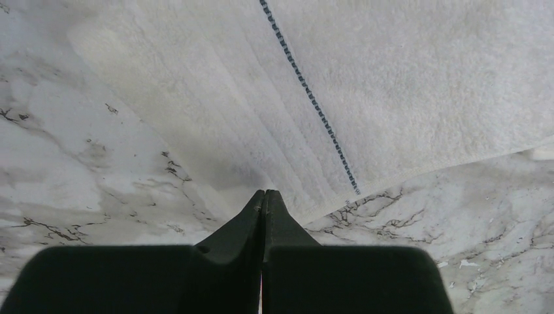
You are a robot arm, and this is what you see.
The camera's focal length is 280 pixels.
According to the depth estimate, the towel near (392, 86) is 15 cm from the camera.
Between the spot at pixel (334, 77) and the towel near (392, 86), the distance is 3 cm.
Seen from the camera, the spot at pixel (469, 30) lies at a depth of 14 cm.
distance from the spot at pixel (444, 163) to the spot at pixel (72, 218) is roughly 23 cm
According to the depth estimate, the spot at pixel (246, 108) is 14 cm from the camera.
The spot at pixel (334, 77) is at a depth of 14 cm.
